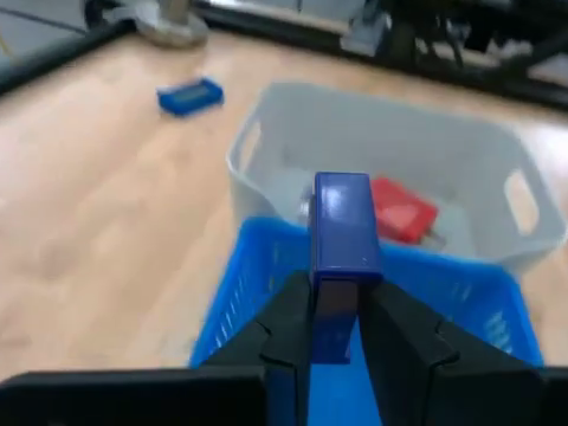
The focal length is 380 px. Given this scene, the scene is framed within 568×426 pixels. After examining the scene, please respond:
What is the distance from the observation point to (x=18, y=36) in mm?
2456

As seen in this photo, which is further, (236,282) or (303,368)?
(236,282)

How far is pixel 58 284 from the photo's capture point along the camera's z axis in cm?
23.7

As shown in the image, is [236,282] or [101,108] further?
[101,108]

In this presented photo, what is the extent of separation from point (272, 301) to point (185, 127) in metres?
0.328

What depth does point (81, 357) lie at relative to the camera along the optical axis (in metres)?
0.206

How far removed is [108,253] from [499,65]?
0.541 m

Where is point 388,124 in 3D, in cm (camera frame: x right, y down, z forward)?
(8.4, -7.1, 30.7)

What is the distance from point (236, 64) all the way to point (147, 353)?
1.313 ft

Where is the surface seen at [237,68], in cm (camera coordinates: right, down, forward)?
(-6.0, -18.6, 49.6)

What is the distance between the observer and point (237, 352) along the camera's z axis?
6.2 cm

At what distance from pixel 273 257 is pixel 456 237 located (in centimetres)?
16.4

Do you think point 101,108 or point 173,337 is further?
point 101,108

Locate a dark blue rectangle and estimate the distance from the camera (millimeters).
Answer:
(341, 241), 99 millimeters

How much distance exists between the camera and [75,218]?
0.279 metres

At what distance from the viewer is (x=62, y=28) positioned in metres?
2.630

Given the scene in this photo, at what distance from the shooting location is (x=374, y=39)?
570mm

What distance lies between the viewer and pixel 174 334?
0.726 feet
